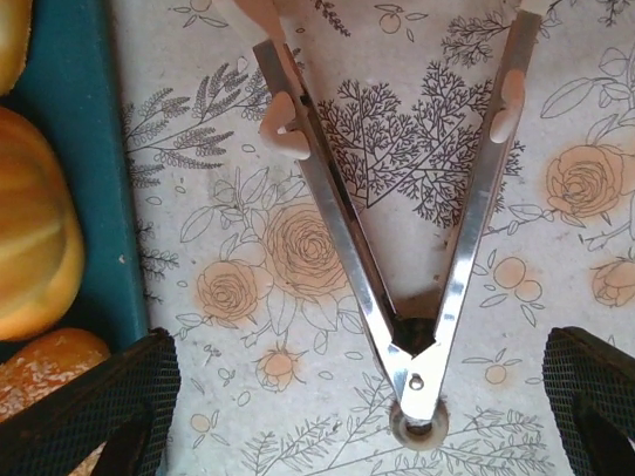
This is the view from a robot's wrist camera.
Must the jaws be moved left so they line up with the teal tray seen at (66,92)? yes
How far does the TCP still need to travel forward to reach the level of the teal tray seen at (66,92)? 0.110 m or so.
